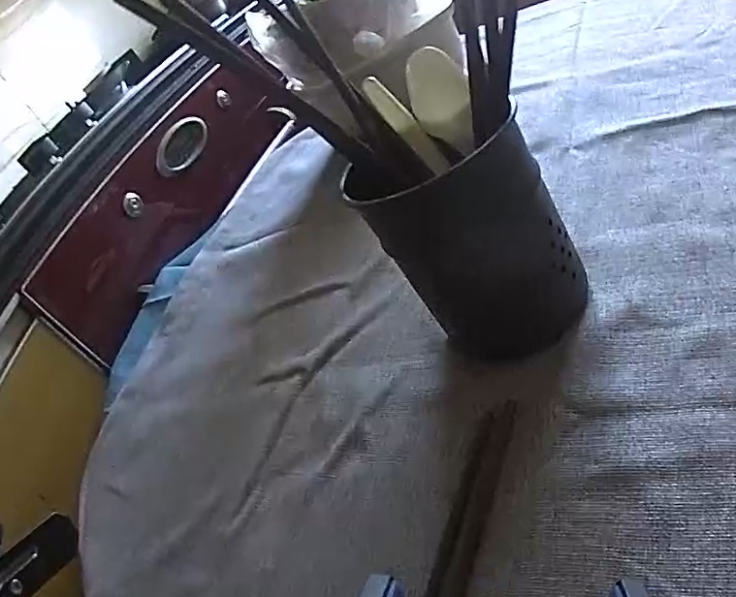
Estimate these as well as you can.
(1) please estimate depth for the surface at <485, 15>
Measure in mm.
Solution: Around 227 millimetres
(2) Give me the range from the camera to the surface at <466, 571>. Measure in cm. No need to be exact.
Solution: Around 21 centimetres
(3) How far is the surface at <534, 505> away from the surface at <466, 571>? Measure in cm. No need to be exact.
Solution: Around 4 centimetres
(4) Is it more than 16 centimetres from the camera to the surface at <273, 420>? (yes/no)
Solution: Yes
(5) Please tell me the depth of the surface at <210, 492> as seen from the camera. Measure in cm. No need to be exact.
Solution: Around 33 centimetres
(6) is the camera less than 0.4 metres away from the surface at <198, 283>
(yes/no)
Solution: No
